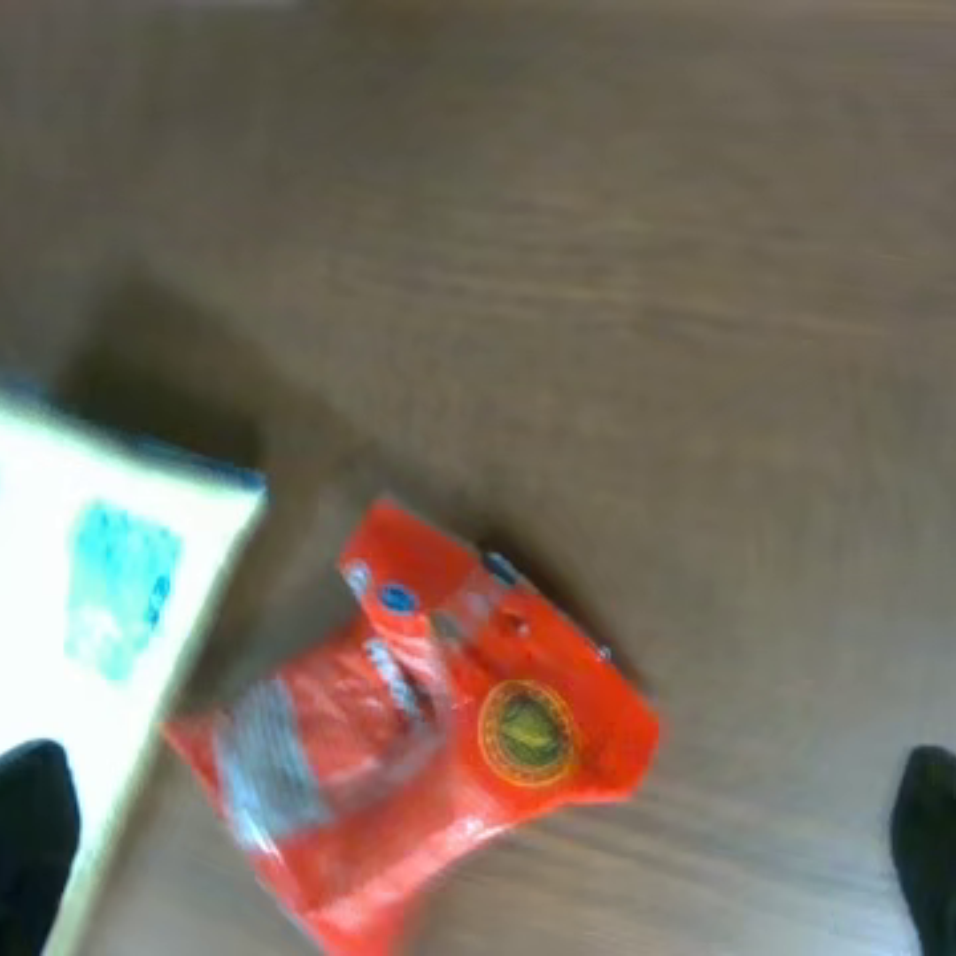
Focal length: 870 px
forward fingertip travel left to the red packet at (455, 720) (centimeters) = 12
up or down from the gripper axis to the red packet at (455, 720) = down
